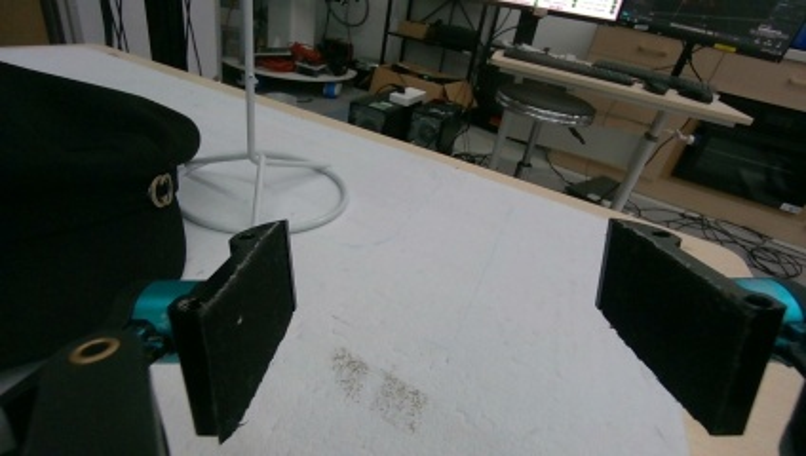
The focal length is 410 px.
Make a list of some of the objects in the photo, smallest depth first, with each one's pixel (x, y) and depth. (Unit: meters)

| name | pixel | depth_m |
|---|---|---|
| black hat | [90, 209] | 0.186 |
| wooden desk | [449, 308] | 0.252 |
| wooden desk | [719, 113] | 1.233 |
| round metal stool | [542, 103] | 1.283 |
| black keyboard | [696, 90] | 1.354 |
| black keyboard | [538, 57] | 1.406 |
| black electronic device | [373, 113] | 1.592 |
| black electronic device | [434, 126] | 1.740 |
| wooden drawer cabinet | [784, 84] | 1.883 |
| black electronic device | [763, 162] | 2.065 |
| wooden drawer cabinet | [630, 46] | 2.102 |
| cardboard box | [440, 86] | 2.493 |
| black electronic device | [459, 38] | 2.895 |
| cardboard box | [421, 31] | 2.948 |

